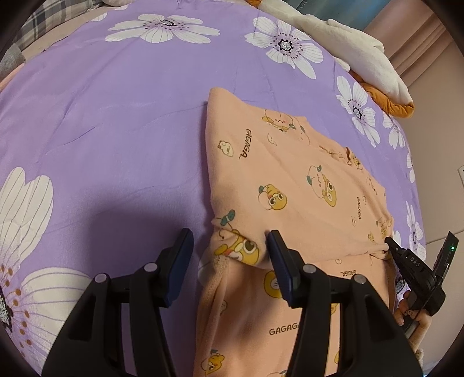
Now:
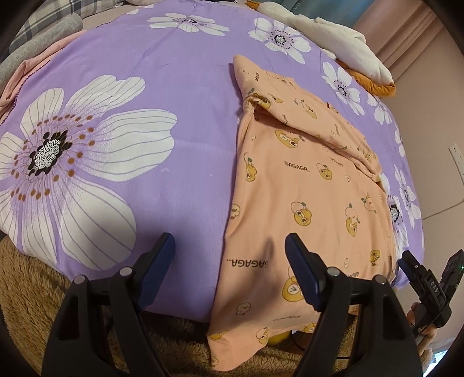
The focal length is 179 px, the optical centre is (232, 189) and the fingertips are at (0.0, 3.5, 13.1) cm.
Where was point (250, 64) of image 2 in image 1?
[237, 108]
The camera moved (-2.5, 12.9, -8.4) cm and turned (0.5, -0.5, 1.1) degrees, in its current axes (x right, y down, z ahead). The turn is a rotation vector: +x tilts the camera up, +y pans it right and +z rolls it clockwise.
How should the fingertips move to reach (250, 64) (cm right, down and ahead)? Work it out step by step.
In image 1: (237, 108)
Lens distortion: too large to triangulate
Depth ≈ 23.1 cm
Right of the camera ≈ 2.8 cm
Down from the camera ≈ -19.7 cm
Offset = (right, down, depth) − fingertips = (2.8, -19.7, 23.1) − (0.0, 3.5, 13.1) = (2.8, -23.2, 10.0) cm
Between the fingers? no
